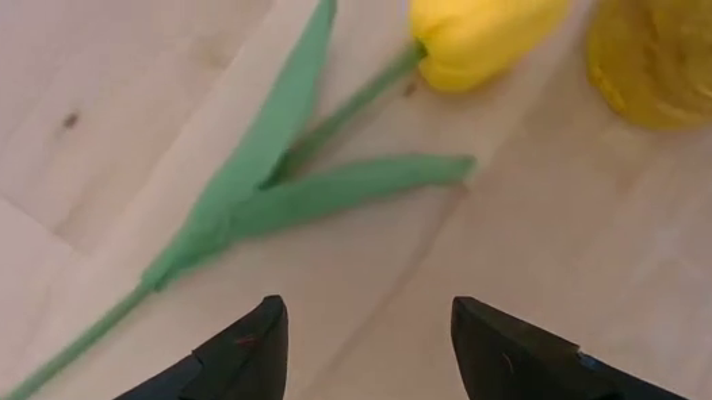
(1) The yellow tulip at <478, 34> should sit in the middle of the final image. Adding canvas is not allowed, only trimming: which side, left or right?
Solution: left
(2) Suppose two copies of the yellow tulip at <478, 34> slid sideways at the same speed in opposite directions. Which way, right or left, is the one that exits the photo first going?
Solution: right
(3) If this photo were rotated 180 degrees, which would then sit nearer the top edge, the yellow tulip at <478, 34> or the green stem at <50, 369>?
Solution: the green stem
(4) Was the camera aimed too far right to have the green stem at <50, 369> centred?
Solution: yes
